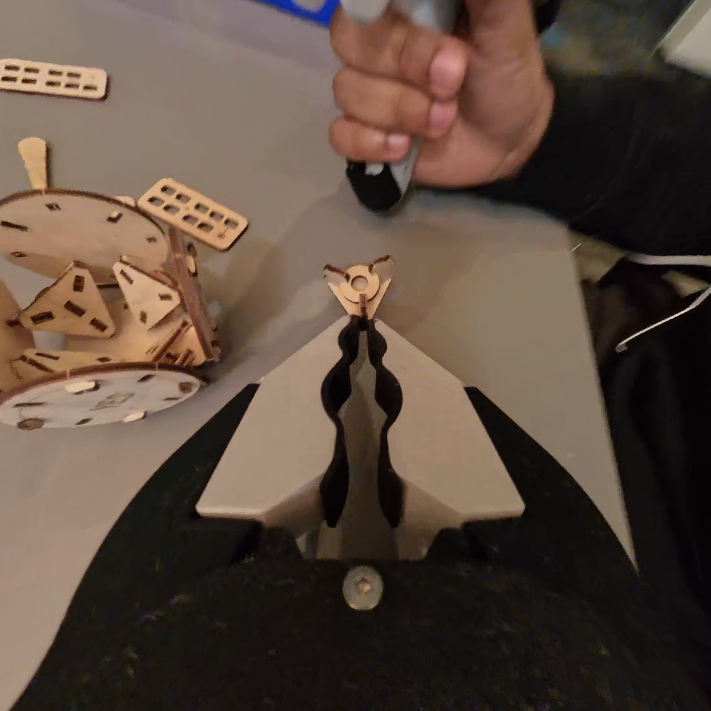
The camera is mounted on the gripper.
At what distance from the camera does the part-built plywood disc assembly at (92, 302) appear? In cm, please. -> 14.2 centimeters
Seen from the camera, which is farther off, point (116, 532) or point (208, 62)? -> Point (208, 62)
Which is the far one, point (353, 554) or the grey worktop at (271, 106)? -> The grey worktop at (271, 106)
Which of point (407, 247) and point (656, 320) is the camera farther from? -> Point (656, 320)
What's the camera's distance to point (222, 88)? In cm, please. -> 23.7 centimeters
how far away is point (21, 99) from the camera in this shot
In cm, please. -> 20.2 centimeters
